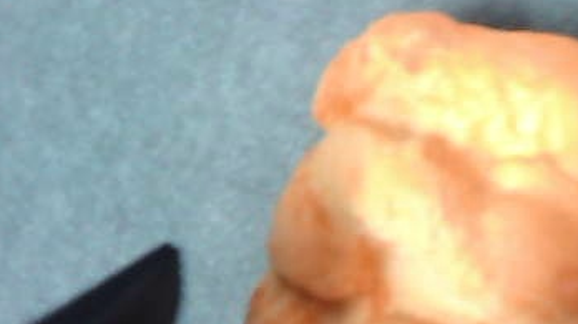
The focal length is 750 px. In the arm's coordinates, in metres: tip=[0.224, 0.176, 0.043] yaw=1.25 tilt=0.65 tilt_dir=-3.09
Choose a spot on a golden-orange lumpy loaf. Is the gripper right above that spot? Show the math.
Golden-orange lumpy loaf: pixel (447, 255)
Where the gripper would land: (402, 265)
Error right in the picture ≈ 0.011 m
Error up in the picture ≈ 0.002 m
Picture right, in the arm's axes = (cos(yaw), sin(yaw)) = (cos(1.25), sin(1.25)) = (0.315, 0.949)
Picture up, in the arm's axes = (-sin(yaw), cos(yaw)) = (-0.949, 0.315)
Move = error right · picture right + error up · picture up = 0.011 · (0.315, 0.949) + 0.002 · (-0.949, 0.315) = (0.002, 0.011) m
Goal = tip + move = (0.224, 0.176) + (0.002, 0.011) = (0.226, 0.187) m
Length of the move = √(0.002² + 0.011²) = 0.011 m
Lined up (within 0.02 m)? 0.011 < 0.02, so yes
